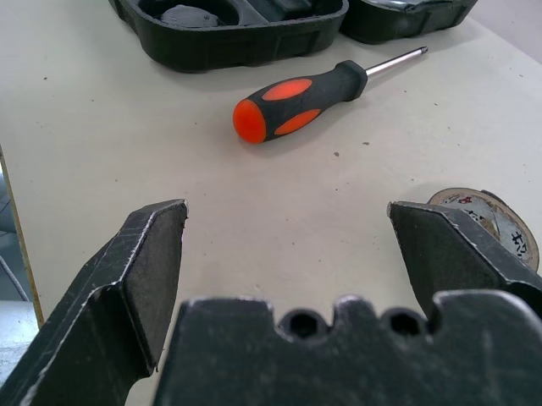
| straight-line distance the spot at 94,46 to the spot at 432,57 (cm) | 23.8 |
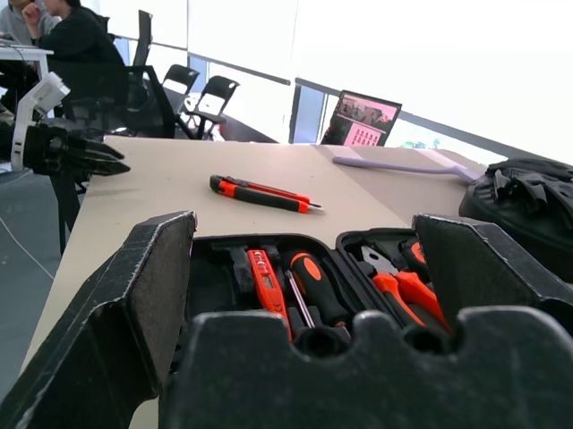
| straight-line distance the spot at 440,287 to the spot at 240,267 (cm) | 21.6 |
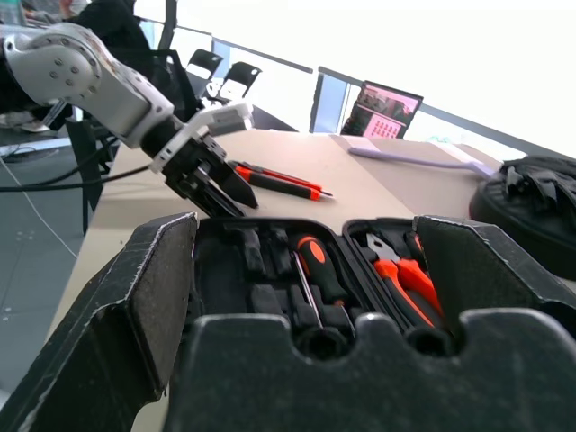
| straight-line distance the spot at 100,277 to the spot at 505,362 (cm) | 6.5 |
